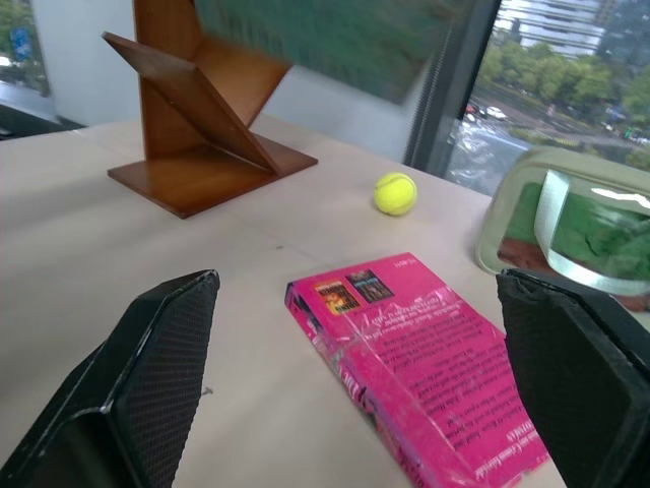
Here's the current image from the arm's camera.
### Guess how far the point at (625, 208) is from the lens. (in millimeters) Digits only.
376

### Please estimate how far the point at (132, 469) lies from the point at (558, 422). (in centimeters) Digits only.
7.5

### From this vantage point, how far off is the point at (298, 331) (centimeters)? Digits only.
34.8

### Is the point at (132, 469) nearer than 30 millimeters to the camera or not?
No.

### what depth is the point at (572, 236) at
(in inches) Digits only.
15.9

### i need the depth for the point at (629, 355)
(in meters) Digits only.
0.062

